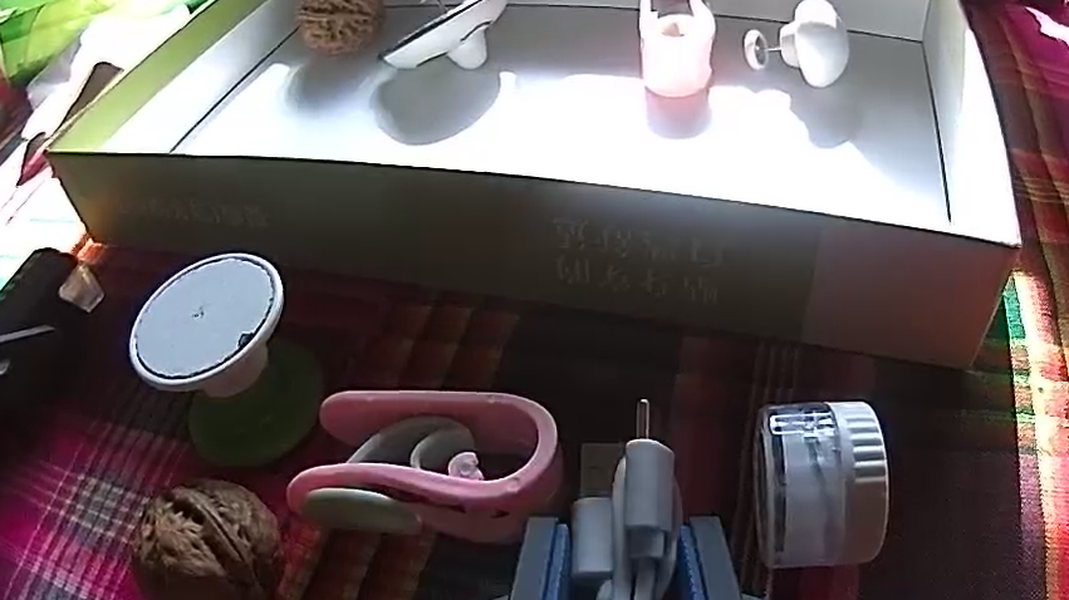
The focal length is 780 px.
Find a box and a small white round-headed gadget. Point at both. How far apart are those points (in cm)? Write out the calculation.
Box: at (853, 216), depth ≈ 12.8 cm
Small white round-headed gadget: at (818, 455), depth ≈ 11.4 cm
Difference in the image plane ≈ 4.0 cm
Depth difference = 12.8 − 11.4 = 1.4 cm
Total distance = √(difference in the image plane² + depth difference²) = √(4.0² + 1.4²) = 4.2 cm
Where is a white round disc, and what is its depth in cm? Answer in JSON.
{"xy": [196, 329], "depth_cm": 13.1}
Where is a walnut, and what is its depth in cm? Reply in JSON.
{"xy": [204, 550], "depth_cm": 11.0}
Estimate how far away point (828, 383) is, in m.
0.15
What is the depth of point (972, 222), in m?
0.16
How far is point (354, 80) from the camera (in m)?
0.24
